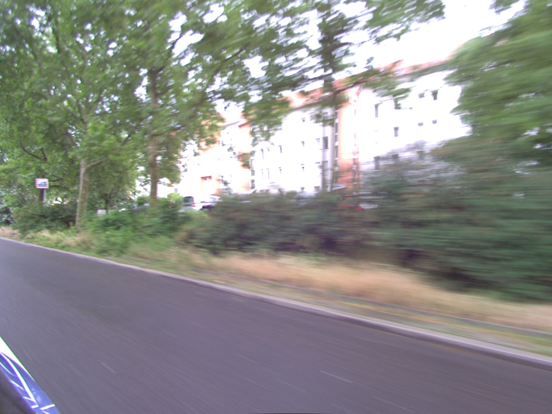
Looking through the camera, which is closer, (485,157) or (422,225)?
(485,157)

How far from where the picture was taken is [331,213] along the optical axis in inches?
253

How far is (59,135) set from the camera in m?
20.9

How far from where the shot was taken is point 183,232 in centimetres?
971

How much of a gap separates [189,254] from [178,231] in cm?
250

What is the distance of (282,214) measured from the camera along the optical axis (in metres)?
7.09

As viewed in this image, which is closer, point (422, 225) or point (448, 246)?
point (448, 246)

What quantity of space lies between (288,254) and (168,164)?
8617 millimetres

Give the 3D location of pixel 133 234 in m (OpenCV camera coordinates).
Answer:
(-4.82, 0.91, 11.92)

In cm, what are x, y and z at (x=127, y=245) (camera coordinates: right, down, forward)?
(-456, 114, 1087)

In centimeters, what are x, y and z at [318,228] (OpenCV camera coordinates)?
(86, 41, 676)

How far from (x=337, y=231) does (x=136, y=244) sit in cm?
652

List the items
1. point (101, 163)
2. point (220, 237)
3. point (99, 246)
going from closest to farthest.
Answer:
point (220, 237)
point (99, 246)
point (101, 163)

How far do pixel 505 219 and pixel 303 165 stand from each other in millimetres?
36352

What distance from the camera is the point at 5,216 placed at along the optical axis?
26.5 meters

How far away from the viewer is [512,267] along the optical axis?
4279 mm

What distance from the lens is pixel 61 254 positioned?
1316 cm

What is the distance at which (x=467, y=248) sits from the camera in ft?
14.9

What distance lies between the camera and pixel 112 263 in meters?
10.2

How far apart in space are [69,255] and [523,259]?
44.3 ft

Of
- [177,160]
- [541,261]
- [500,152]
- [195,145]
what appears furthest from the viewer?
[195,145]

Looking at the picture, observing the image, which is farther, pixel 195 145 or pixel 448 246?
pixel 195 145

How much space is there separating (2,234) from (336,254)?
25971 mm
